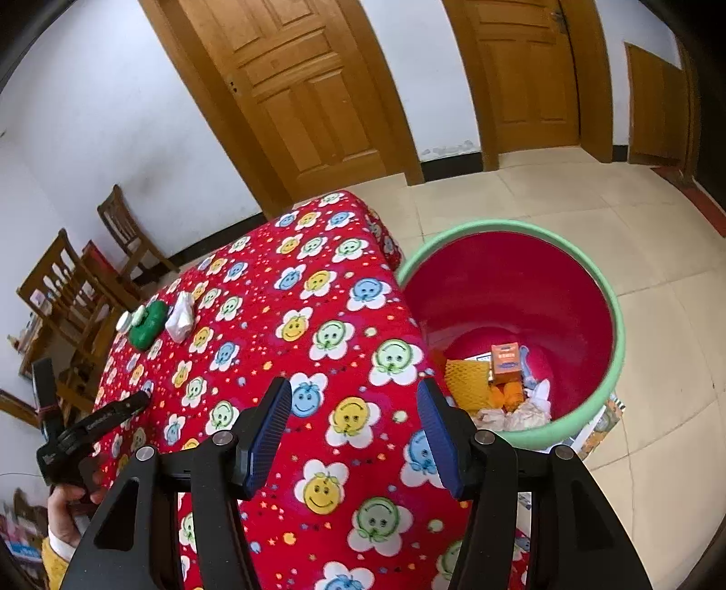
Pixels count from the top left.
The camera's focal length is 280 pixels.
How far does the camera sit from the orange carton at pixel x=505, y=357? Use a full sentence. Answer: Along the camera's viewing axis, the orange carton at pixel x=505, y=357 is 36.9 cm out.
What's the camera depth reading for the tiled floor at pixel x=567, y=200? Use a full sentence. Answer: From where the picture was taken, the tiled floor at pixel x=567, y=200 is about 97.8 cm away.
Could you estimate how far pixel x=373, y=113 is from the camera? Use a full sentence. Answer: The distance from the camera to pixel x=373, y=113 is 127.5 cm.
